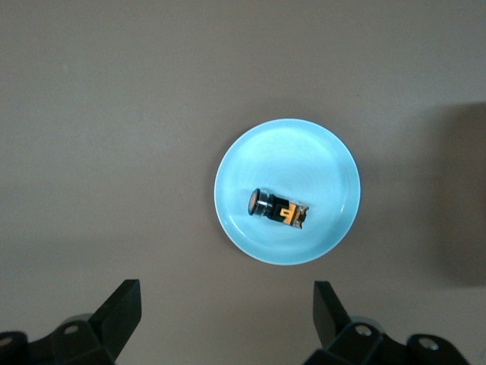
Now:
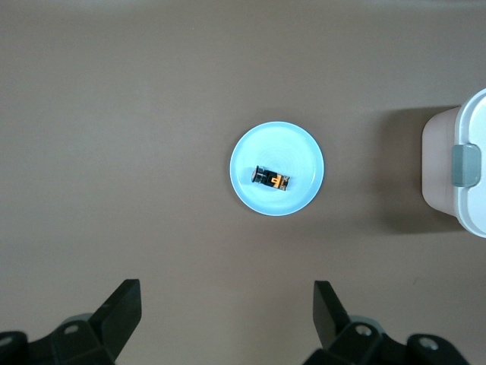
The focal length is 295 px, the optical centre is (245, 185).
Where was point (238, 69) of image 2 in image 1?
[229, 34]
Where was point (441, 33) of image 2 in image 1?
out of view
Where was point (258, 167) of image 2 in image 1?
[260, 191]
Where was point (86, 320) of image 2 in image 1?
on the gripper
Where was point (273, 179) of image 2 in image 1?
[284, 212]
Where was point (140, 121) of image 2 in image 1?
[71, 114]
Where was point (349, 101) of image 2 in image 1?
[399, 88]
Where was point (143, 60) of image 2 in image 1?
[73, 15]
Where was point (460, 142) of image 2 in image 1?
out of view
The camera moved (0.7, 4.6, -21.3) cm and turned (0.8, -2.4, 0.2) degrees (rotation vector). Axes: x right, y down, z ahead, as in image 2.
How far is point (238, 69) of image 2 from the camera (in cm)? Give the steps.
In image 1: (229, 34)
Lens distortion: small
Corrected for the turn = (229, 34) rotated by (-0.8, 2.4, -0.2) degrees = (241, 39)
Parallax in y = 39 - 69 = -30 px
Pixels from centre = 39 - 185 = -146 px
Depth = (focal length * move down - pixels from centre * move ahead) / parallax = (295 * 4.6 - (-146) * (-21.3)) / (-30) = (1357 - 3109.8) / (-30) = -1752.8 / (-30) = 58.4 cm
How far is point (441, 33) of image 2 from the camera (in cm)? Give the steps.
In image 1: out of view, so can't triangulate
Depth ≈ 57.7 cm
